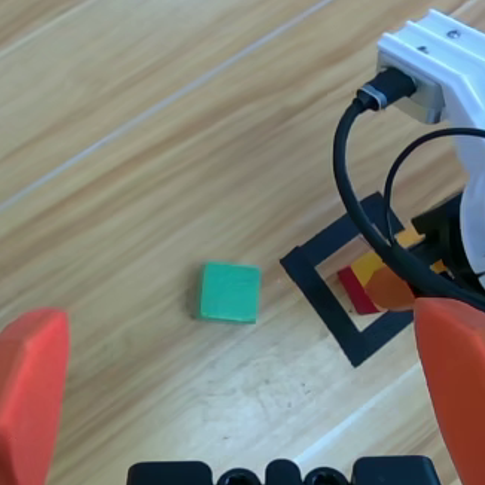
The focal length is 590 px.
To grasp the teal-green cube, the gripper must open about 42 mm.
